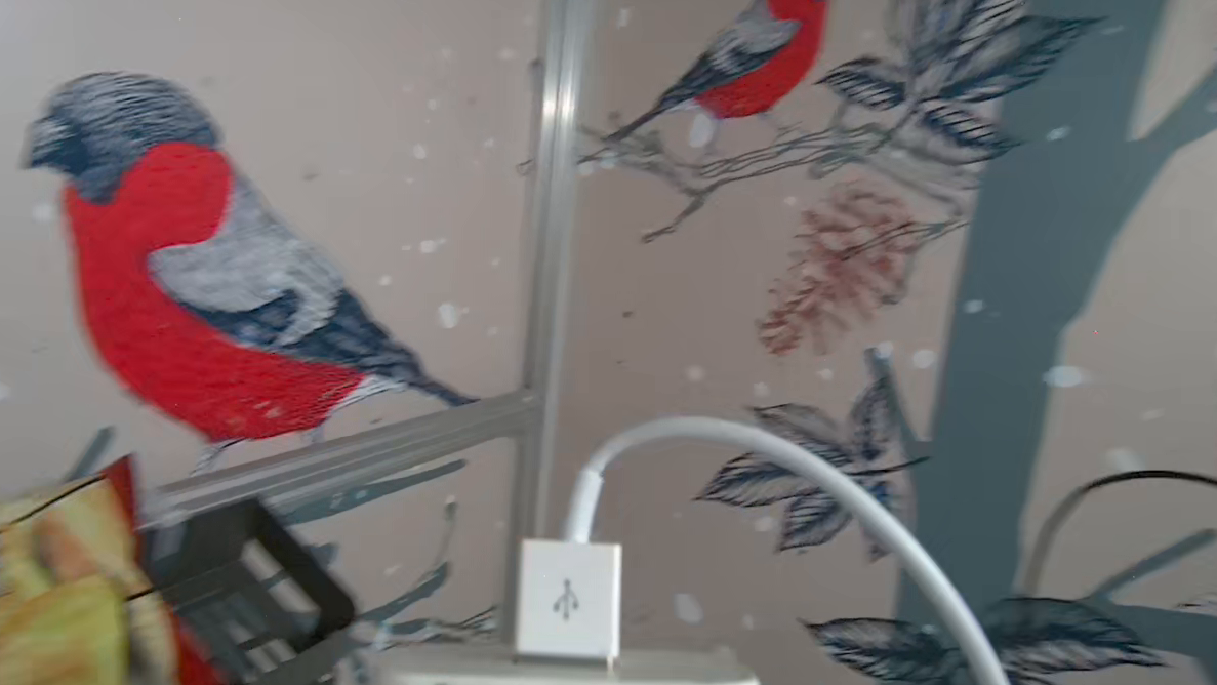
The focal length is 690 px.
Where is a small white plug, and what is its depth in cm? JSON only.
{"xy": [567, 579], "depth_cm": 8.7}
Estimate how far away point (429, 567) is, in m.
0.766
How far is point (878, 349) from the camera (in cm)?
62.6
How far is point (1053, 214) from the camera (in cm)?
54.5
